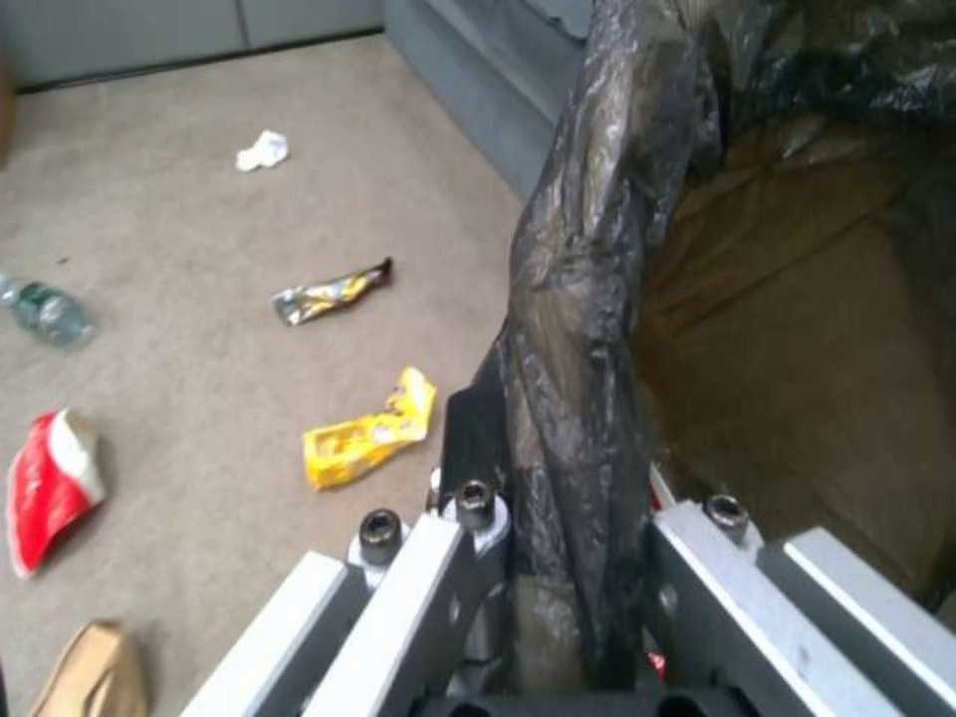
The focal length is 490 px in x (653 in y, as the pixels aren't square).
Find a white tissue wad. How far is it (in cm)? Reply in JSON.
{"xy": [262, 150], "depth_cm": 105.3}
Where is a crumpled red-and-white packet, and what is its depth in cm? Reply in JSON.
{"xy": [50, 489], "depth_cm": 55.3}
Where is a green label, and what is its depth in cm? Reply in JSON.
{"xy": [31, 299], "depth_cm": 72.0}
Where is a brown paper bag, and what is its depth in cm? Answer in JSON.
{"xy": [89, 677], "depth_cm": 44.7}
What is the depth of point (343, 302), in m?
0.78
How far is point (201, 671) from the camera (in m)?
0.47
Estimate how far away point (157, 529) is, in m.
0.55
